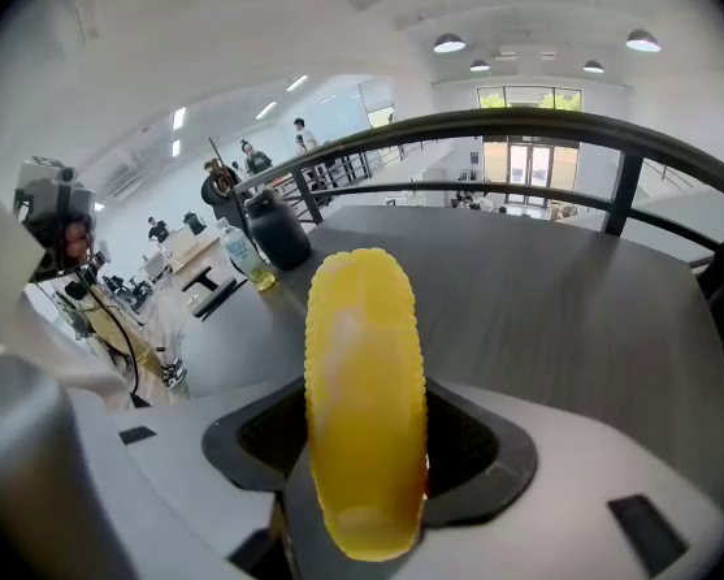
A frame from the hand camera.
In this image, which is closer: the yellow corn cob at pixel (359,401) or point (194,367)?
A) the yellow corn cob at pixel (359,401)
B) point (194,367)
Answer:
A) the yellow corn cob at pixel (359,401)
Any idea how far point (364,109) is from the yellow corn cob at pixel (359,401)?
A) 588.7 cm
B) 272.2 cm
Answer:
A) 588.7 cm
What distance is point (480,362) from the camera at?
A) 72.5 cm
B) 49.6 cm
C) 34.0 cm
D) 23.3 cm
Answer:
D) 23.3 cm
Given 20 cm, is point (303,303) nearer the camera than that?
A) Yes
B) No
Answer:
B) No
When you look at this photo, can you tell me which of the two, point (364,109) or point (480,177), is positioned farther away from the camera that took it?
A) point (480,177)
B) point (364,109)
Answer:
A) point (480,177)
